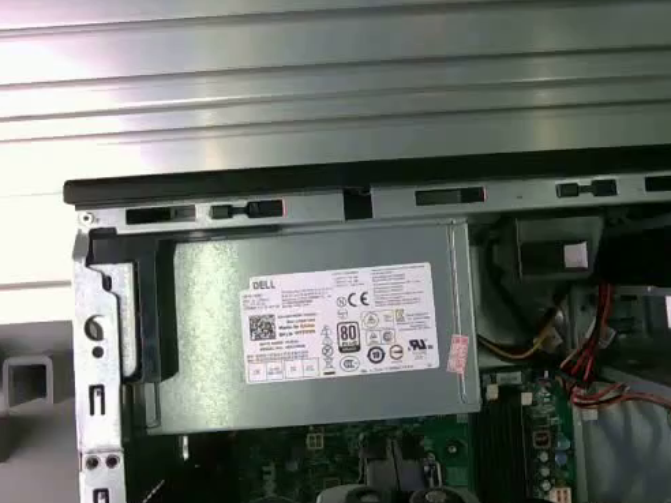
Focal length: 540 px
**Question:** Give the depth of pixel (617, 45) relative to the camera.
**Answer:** 37.9 centimeters

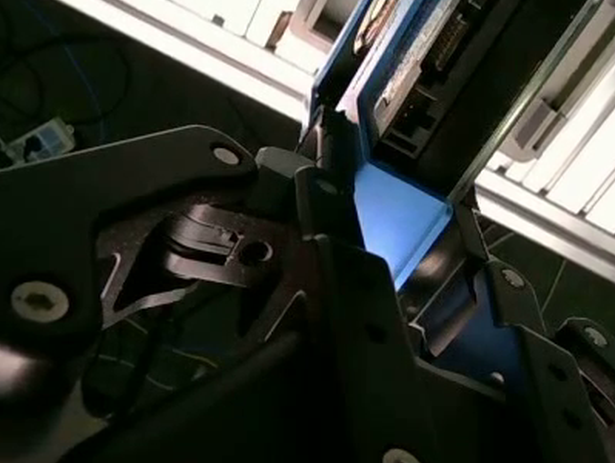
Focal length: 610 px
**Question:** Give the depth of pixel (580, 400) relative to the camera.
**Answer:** 8.9 centimeters

